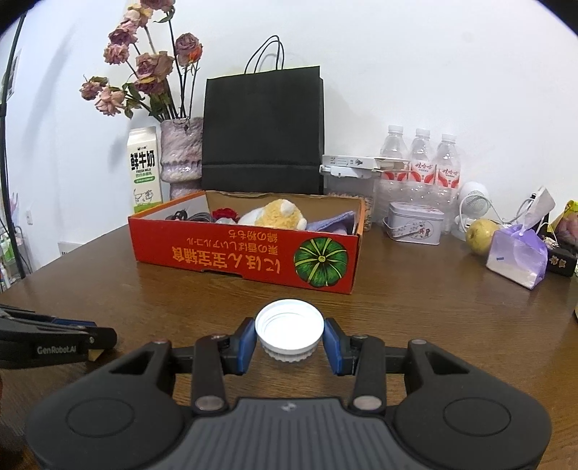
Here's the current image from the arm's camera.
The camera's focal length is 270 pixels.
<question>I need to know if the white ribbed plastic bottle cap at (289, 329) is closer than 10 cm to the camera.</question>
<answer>No</answer>
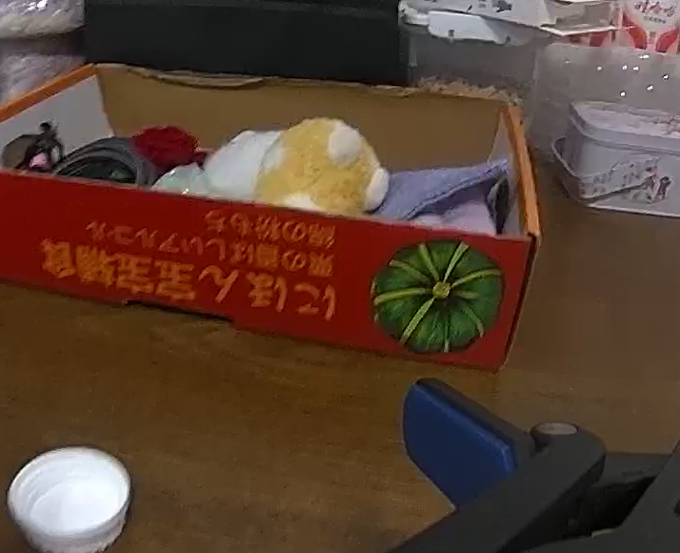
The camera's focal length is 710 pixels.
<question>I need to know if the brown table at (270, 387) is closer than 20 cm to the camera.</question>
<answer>No</answer>
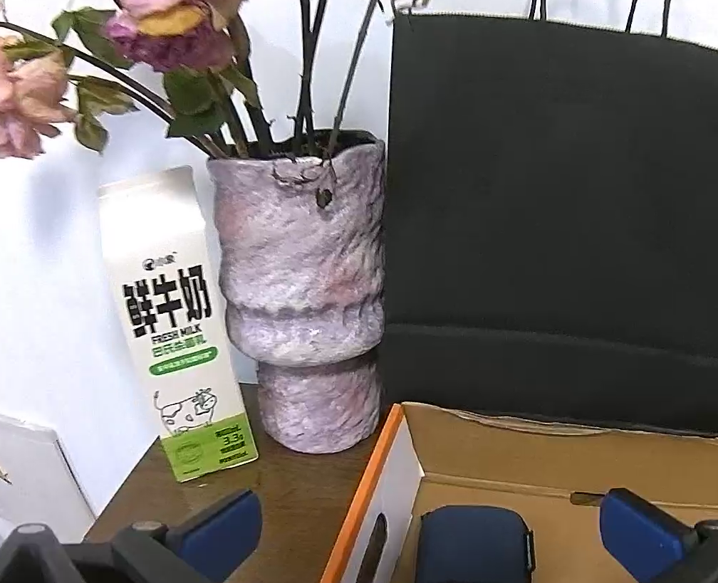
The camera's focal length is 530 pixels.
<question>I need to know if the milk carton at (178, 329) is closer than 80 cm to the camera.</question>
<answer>Yes</answer>
